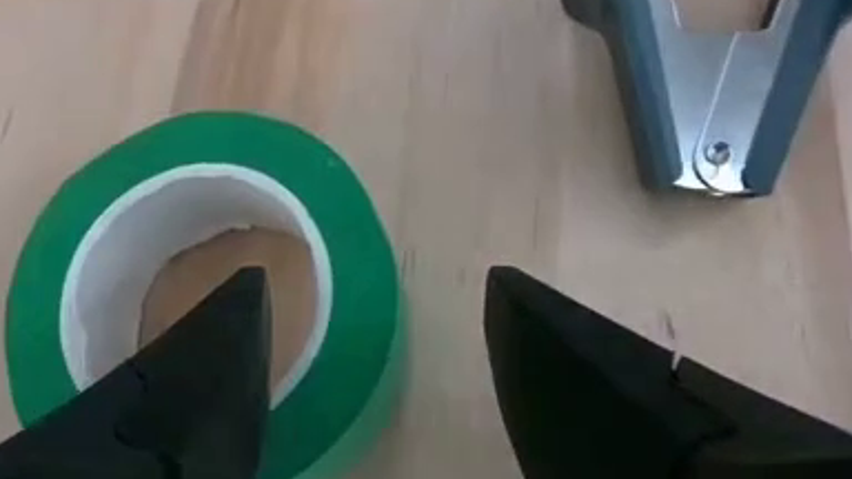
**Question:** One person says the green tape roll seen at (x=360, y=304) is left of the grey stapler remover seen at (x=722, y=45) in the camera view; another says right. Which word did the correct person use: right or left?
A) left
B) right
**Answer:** A) left

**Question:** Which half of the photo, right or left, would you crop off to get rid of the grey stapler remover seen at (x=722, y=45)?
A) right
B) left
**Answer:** A) right

